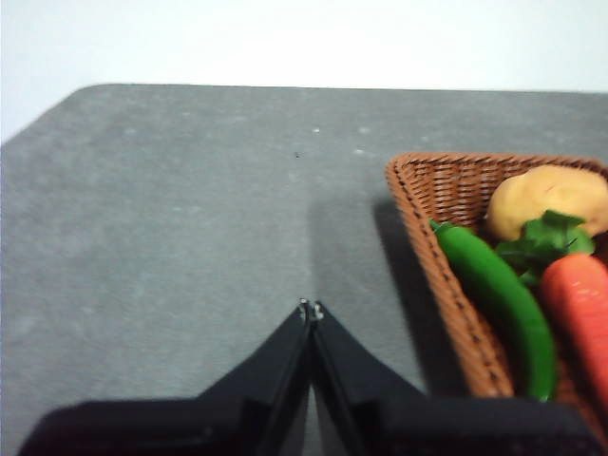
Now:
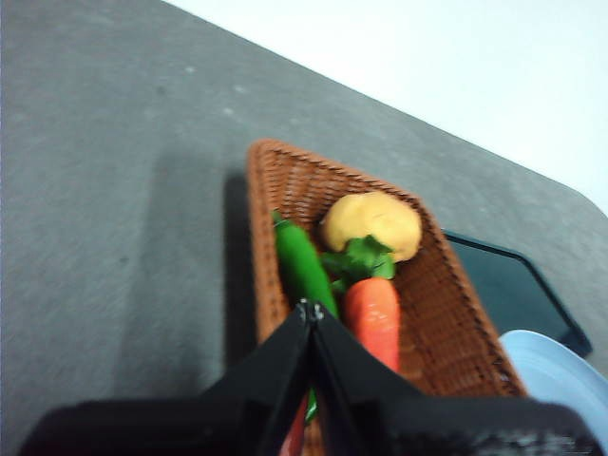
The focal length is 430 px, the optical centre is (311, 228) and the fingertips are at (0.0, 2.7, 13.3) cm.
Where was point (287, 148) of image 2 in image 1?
[423, 156]
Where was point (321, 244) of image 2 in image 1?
[493, 239]
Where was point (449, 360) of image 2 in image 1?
out of view
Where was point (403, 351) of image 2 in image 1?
out of view
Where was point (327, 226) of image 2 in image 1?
[493, 218]
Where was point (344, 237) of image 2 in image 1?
[517, 224]
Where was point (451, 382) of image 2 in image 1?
out of view
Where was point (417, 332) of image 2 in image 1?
out of view
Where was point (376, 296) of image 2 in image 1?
[579, 274]
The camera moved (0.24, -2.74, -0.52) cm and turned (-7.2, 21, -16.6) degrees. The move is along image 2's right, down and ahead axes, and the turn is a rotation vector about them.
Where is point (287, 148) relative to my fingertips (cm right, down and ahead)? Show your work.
In image 1: (423, 156)
Lens distortion: small
Corrected for the turn = (423, 156) rotated by (7.2, -21, 16.6) degrees = (289, 115)
Parallax in y = 115 − 148 = -33 px
Pixels from centre = 115 − 228 = -113 px
Depth = (focal length × move down − pixels from centre × move ahead) ÷ parallax = (430 × (-2.74) − (-113) × (-0.52)) ÷ (-33) = (-1178.2 − 58.76) ÷ (-33) = -1236.96 ÷ (-33) = 37.5 cm
Right of the camera = (x − centre x) × depth ÷ focal length = (287 − 311) × 37.5 ÷ 430 = -2.1 cm
Down from the camera = (y − centre y) × depth ÷ focal length = (148 − 228) × 37.5 ÷ 430 = -7.0 cm
From the fingertips = (right, down, depth) − fingertips = (-2.1, -7.0, 37.5) − (0.0, 2.7, 13.3) = (-2.1, -9.7, 24.2) cm
Between the fingers? no
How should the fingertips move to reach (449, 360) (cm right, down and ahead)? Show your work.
In image 1: out of view, so can't triangulate
Depth ≈ 32.9 cm
Right of the camera = (x − centre x) × depth ÷ focal length = (449 − 311) × 32.9 ÷ 430 = 10.6 cm
Down from the camera = (y − centre y) × depth ÷ focal length = (360 − 228) × 32.9 ÷ 430 = 10.1 cm
From the fingertips = (right, down, depth) − fingertips = (10.6, 10.1, 32.9) − (0.0, 2.7, 13.3) = (10.6, 7.4, 19.6) cm
Between the fingers? no
